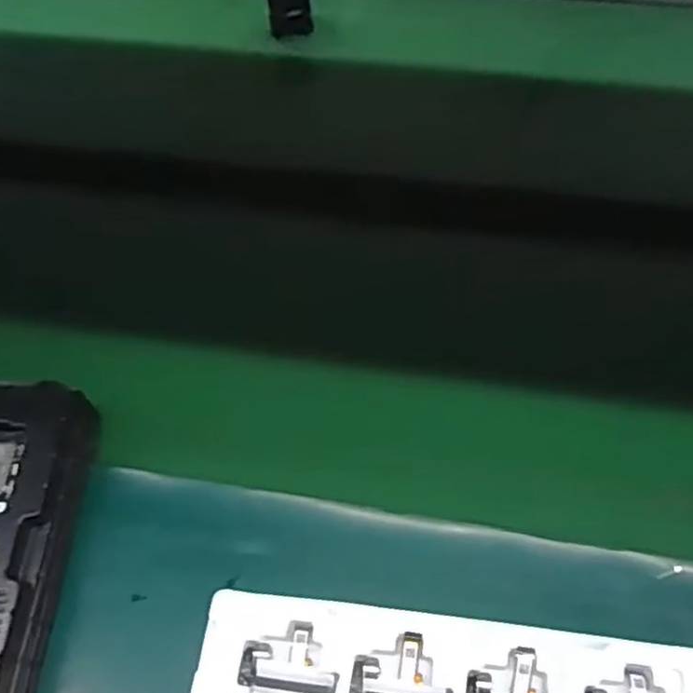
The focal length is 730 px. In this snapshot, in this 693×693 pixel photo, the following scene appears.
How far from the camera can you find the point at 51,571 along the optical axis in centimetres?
51.6

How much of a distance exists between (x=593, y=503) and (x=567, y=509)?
0.023m

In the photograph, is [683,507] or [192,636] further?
[683,507]

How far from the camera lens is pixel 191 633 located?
499mm

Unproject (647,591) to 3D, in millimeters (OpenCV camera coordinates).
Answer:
(212, 174, 486)

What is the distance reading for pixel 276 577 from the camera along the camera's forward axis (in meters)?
0.514

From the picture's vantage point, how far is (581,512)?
2.034 feet

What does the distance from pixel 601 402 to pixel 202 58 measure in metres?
0.602

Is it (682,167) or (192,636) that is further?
(682,167)

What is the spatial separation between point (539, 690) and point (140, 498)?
0.322 metres

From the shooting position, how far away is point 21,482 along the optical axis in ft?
1.744

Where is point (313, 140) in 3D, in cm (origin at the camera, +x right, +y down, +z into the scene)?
(-3.8, -22.0, 94.1)

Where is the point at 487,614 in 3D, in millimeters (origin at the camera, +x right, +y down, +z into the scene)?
(102, 196, 498)

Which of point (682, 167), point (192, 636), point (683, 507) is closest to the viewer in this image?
point (192, 636)

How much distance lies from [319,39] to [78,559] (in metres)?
0.628

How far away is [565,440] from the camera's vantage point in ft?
2.113

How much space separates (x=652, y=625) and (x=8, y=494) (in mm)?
471

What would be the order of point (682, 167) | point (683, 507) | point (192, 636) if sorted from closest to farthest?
point (192, 636)
point (683, 507)
point (682, 167)

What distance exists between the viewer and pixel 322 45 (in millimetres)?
904

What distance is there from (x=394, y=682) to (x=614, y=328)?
0.357 m

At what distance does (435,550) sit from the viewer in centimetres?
51.5

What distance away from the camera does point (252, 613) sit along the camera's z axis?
48.8 centimetres
